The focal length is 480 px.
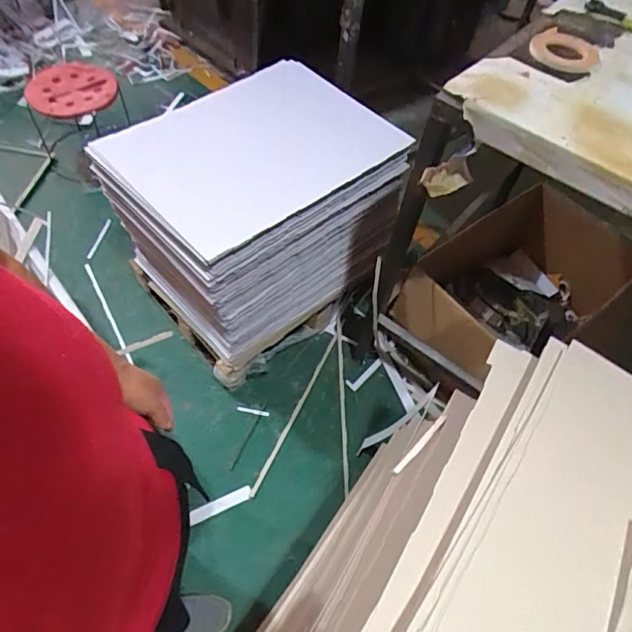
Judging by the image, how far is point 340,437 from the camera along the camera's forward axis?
57.07 inches

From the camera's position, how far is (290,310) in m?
1.47

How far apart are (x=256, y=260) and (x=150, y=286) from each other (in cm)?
50.7

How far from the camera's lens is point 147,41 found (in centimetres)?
230.1

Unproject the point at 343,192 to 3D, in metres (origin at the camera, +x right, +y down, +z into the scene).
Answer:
(0.070, -0.308, 1.198)

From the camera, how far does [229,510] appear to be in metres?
1.28

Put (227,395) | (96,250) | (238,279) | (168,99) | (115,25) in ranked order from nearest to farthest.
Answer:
1. (238,279)
2. (227,395)
3. (96,250)
4. (168,99)
5. (115,25)

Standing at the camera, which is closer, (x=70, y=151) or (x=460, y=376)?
(x=460, y=376)

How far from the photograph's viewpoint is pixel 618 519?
600 mm

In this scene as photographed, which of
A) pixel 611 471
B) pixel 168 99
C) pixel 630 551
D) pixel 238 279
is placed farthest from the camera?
pixel 168 99

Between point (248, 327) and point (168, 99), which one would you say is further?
point (168, 99)

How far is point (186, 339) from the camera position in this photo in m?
1.49

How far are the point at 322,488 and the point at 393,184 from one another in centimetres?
86.8

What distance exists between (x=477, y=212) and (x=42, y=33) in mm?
2135

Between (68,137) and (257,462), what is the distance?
1386 mm

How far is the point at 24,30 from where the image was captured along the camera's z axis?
7.328 feet

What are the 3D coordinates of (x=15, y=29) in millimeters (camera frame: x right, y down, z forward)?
(-1400, -1334, 2232)

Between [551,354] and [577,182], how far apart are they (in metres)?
0.27

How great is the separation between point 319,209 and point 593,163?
2.078ft

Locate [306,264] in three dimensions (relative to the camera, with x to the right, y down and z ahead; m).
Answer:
(-0.026, -0.144, 1.354)

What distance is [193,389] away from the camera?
142.8 centimetres

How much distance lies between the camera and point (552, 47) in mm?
842

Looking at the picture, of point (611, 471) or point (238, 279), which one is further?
point (238, 279)
